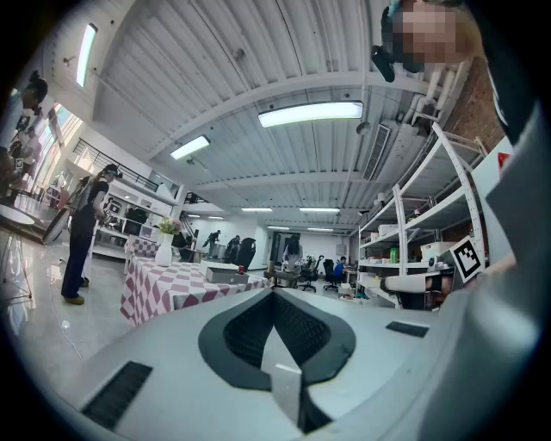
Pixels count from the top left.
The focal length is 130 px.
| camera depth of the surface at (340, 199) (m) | 3.876 |
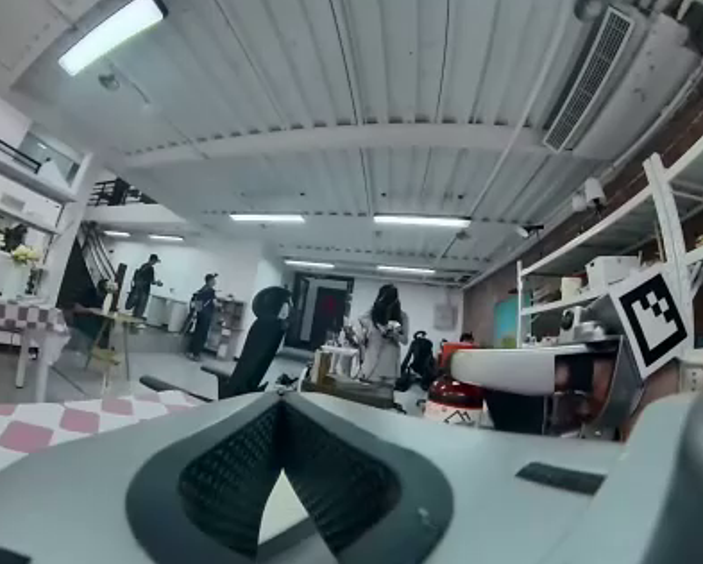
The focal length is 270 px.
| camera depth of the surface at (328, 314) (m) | 5.008 |
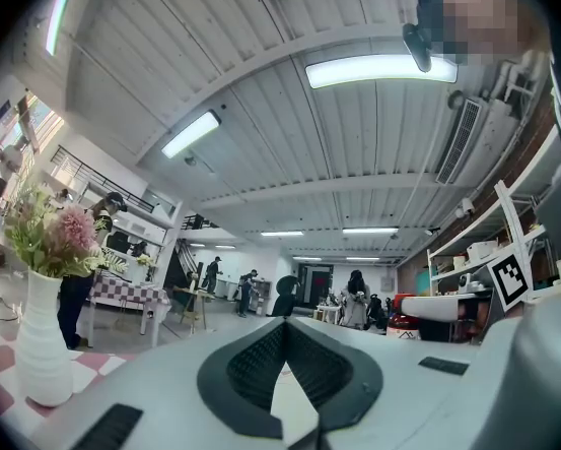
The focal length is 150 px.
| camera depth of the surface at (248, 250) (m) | 5.027 |
